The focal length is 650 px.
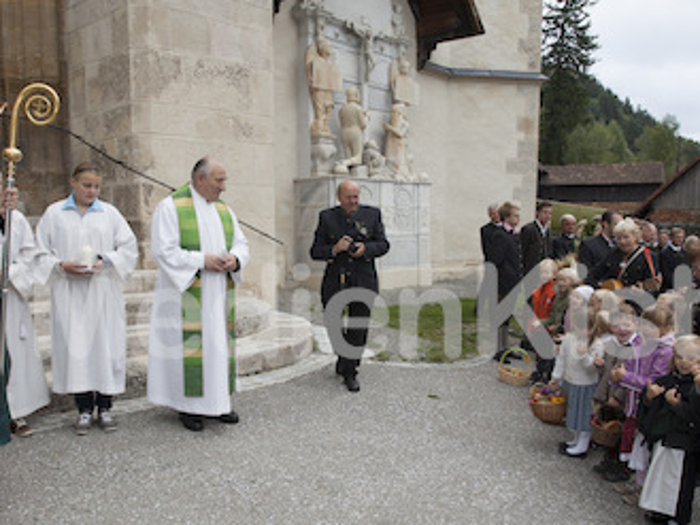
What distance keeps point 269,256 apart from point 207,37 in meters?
2.44

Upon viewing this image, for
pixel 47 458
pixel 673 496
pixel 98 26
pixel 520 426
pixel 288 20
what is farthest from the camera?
pixel 288 20

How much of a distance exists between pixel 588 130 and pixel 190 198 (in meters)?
62.6

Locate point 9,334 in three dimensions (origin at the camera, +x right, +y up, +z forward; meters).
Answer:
(-2.25, -0.48, 4.23)

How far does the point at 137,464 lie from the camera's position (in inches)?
150

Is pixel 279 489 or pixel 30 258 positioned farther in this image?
pixel 30 258

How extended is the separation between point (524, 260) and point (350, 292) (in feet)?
9.93

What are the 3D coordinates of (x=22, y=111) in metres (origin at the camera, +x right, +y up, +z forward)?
(-3.79, 1.73, 7.64)

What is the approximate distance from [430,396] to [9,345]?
3.25 meters

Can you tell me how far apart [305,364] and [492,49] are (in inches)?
437

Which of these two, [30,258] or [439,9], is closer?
[30,258]

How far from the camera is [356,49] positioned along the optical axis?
11.7m

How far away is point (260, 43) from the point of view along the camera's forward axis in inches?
299

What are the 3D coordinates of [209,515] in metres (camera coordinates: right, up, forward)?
(-0.71, -1.28, 3.21)

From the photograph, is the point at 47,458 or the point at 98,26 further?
the point at 98,26

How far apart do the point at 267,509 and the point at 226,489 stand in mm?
332

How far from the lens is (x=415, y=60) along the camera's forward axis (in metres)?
13.2

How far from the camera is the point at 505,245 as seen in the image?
7.52 meters

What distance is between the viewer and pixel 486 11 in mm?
15164

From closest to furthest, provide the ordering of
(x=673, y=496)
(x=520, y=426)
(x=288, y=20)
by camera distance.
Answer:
1. (x=673, y=496)
2. (x=520, y=426)
3. (x=288, y=20)

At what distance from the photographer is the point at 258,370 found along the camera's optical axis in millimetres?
5877

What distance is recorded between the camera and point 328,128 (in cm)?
1083

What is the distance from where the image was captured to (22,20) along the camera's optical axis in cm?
736
